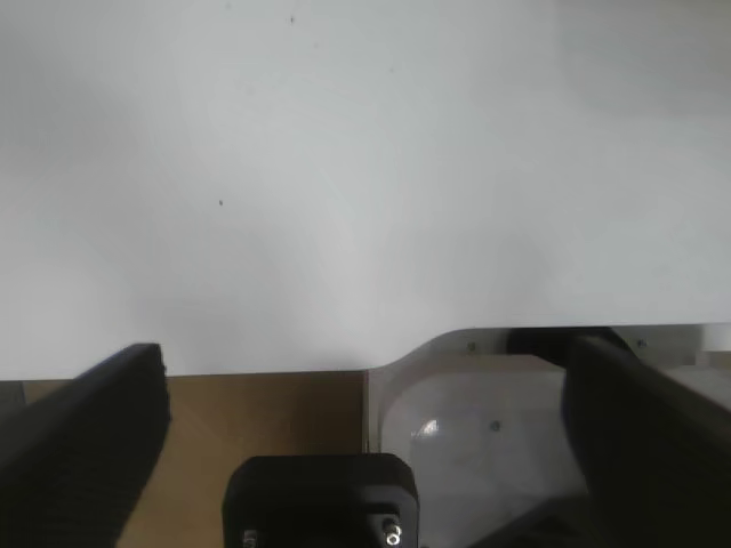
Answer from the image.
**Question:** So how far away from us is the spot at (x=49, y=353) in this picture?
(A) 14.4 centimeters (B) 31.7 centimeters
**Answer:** B

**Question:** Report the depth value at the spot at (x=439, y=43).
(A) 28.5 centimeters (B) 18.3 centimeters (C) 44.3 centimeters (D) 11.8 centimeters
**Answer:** A

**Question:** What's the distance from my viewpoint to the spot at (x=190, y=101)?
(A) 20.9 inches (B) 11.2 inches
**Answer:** B

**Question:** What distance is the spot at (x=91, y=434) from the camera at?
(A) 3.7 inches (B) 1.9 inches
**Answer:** A

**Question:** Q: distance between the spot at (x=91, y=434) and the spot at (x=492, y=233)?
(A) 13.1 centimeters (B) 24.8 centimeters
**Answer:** B

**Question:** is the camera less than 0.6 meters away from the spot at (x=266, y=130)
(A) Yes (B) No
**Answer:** A

